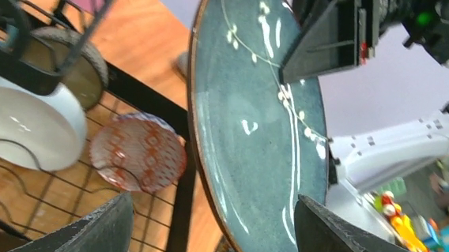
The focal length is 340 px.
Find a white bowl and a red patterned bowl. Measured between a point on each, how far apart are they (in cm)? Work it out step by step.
White bowl: pixel (6, 114), depth ~ 36.2 cm
Red patterned bowl: pixel (137, 150), depth ~ 47.0 cm
Offset across the image ~ 12.1 cm
Depth offset = 47.0 - 36.2 = 10.8 cm
Distance = sqrt(offset across the image**2 + depth offset**2) = sqrt(12.1**2 + 10.8**2) = 16.2 cm
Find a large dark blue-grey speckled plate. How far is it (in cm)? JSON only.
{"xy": [258, 126], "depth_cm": 24.6}
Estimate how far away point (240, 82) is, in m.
0.231
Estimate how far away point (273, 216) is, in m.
0.237
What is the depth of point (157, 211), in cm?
46.6
